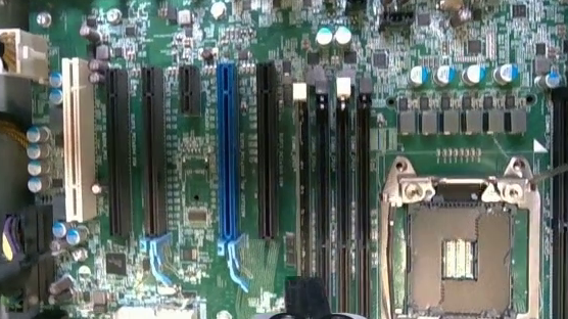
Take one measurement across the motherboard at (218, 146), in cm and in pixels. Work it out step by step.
Actual size ≈ 27.3 cm
Edge pixels: (29, 148), (554, 144)
Size in pixels = √((554 − 29)² + (148 − 144)²) = 525 px
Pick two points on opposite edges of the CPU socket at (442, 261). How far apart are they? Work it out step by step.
Actual size ≈ 7.9 cm
Edge pixels: (379, 261), (540, 261)
Size in pixels = 540 − 379 = 161 px
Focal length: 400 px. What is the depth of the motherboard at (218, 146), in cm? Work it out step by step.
Distance from the camera = focal length × actual size ÷ size in pixels = 400 × 27.3 ÷ 525 = 20.8 cm
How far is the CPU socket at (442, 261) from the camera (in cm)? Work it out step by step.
Distance from the camera = focal length × actual size ÷ size in pixels = 400 × 7.9 ÷ 161 = 19.6 cm
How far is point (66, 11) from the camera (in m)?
0.22
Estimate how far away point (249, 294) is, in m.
0.22
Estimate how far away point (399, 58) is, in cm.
20.4
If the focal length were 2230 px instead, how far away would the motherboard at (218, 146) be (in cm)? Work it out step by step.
Distance from the camera = focal length × actual size ÷ size in pixels = 2230 × 27.3 ÷ 525 = 116.0 cm
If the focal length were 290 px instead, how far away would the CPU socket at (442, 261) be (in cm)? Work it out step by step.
Distance from the camera = focal length × actual size ÷ size in pixels = 290 × 7.9 ÷ 161 = 14.2 cm
